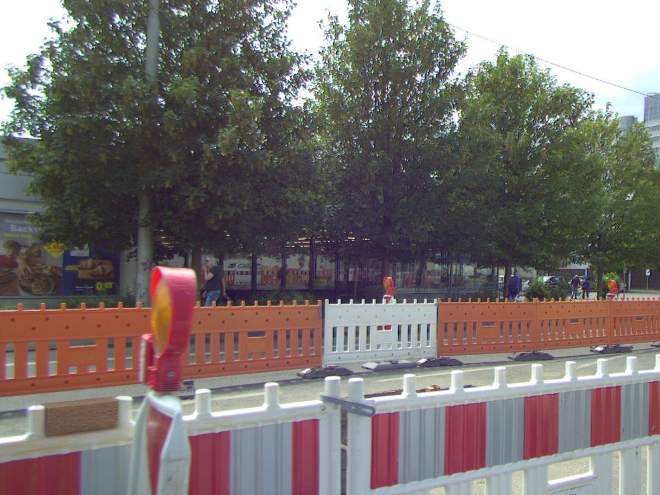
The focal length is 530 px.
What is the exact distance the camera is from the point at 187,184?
12755mm

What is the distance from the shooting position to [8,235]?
55.7ft

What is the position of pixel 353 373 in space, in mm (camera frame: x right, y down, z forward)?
(378, 1917, 8349)

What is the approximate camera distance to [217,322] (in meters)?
7.33

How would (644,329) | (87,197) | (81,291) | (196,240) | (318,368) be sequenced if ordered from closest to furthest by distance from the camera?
(318,368)
(644,329)
(87,197)
(196,240)
(81,291)

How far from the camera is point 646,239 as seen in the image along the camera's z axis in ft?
71.5

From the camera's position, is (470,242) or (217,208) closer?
(217,208)

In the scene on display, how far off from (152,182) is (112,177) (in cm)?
113

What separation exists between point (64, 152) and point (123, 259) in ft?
24.1

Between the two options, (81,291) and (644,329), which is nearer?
(644,329)

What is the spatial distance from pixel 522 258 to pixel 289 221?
34.4 ft

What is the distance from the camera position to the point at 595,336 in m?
10.6

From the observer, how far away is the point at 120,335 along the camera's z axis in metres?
6.75

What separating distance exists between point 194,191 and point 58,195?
456 centimetres

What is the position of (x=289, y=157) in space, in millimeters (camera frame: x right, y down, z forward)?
(-908, -2036, 12874)

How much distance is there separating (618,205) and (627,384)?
68.0 ft

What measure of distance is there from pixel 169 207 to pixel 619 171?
19175mm

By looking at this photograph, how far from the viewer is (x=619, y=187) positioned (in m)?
22.1

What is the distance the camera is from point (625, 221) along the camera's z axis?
22027 mm

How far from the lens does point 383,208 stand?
16900 millimetres

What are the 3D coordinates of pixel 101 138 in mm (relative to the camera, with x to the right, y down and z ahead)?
(-5276, -2419, 13124)

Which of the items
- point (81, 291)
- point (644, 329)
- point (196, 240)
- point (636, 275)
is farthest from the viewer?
point (636, 275)

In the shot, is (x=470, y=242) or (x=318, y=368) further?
(x=470, y=242)
